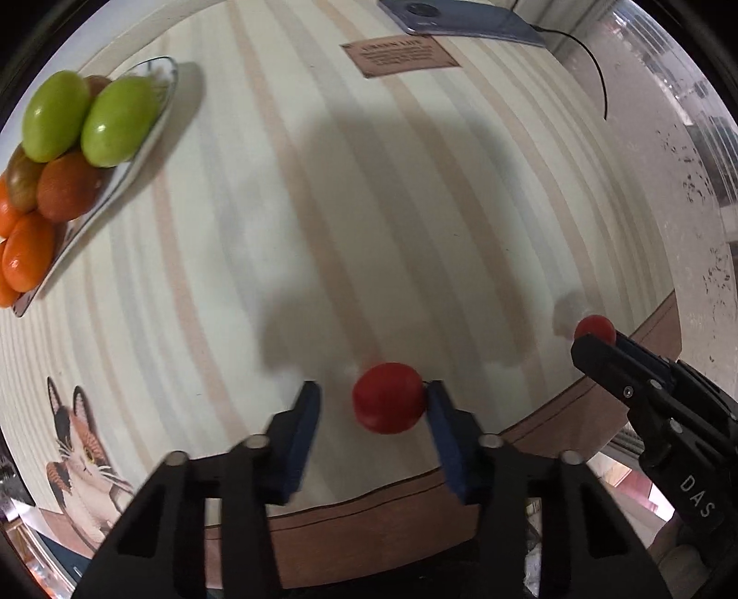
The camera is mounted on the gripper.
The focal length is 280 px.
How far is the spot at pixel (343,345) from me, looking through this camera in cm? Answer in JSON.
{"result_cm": 13.6}

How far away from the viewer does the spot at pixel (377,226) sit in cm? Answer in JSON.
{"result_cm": 13.7}

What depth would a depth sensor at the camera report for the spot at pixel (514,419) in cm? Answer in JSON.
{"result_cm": 14.1}

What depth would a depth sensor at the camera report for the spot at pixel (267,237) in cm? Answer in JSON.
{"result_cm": 13.5}

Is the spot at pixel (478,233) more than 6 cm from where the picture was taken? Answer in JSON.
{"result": true}

